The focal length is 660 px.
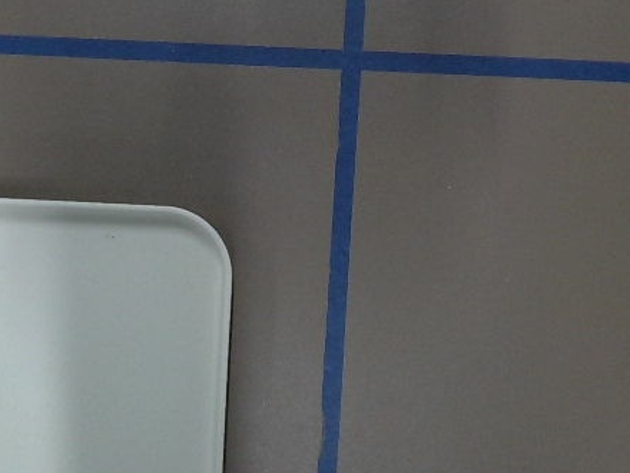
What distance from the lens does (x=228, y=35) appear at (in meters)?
0.334

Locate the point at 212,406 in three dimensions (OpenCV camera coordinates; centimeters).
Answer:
(-5.3, 8.8, 34.5)

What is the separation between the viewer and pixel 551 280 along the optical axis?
349 mm

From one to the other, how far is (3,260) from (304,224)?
0.518 feet

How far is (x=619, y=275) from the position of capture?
35.0 cm

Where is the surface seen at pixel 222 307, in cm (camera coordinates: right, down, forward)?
(-4.8, 3.6, 34.0)

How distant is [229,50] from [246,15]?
0.020 metres

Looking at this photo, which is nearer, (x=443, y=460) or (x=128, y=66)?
(x=128, y=66)

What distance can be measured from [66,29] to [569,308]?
0.975 ft

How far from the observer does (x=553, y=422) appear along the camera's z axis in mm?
356

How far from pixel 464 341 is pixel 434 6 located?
17.3 centimetres

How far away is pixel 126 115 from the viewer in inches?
13.21

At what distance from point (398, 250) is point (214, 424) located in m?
0.132

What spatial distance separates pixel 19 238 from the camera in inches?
13.21

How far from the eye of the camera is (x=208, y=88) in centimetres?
33.6

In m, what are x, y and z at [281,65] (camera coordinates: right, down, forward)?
(-0.017, -0.088, 0.336)

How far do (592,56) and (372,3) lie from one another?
11.4 cm

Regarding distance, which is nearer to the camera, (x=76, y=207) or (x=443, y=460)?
(x=76, y=207)

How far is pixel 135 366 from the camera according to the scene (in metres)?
0.342

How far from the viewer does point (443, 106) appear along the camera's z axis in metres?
0.340
